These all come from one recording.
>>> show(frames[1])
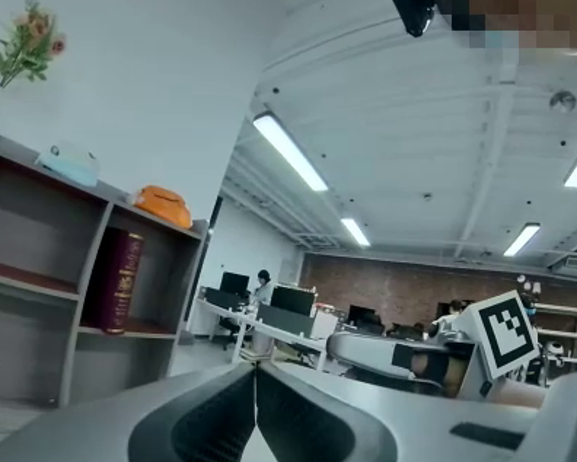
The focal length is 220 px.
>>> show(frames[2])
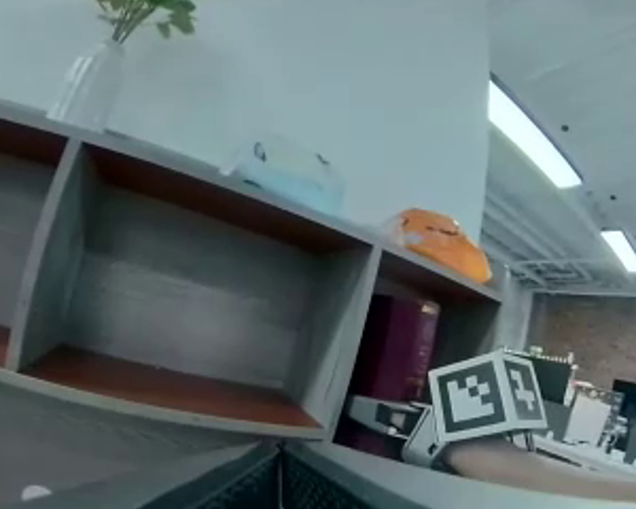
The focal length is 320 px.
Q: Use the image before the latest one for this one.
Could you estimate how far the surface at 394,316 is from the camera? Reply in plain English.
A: Depth: 4.68 metres.
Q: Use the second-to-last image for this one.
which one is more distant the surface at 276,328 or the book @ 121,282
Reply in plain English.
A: It would be the surface at 276,328.
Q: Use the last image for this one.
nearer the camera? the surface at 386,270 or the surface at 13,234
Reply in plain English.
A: The surface at 13,234 sits closer.
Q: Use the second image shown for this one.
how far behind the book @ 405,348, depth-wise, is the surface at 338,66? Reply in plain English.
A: The surface at 338,66 is 0.18 metres farther back.
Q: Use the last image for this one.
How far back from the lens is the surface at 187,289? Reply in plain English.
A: 0.38 metres from the camera.
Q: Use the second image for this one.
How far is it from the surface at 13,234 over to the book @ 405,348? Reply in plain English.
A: Best guess: 0.47 metres.
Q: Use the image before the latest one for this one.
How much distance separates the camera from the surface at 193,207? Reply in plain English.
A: About 0.70 metres from the camera.
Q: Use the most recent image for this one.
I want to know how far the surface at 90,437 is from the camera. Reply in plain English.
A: Somewhere near 0.30 metres.
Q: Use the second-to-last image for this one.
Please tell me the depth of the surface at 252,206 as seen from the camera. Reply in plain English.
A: It's roughly 4.18 metres from the lens.
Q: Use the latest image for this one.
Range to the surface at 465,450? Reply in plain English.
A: Close to 0.23 metres.
